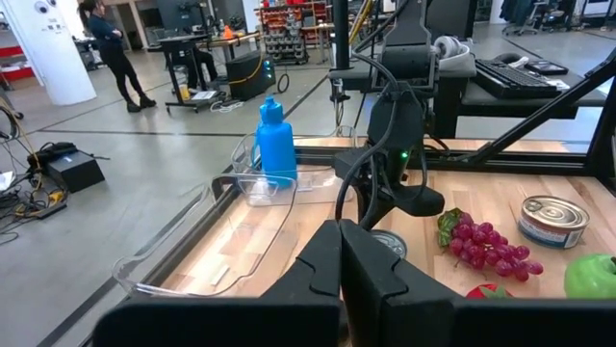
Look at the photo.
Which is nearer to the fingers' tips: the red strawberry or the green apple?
the red strawberry
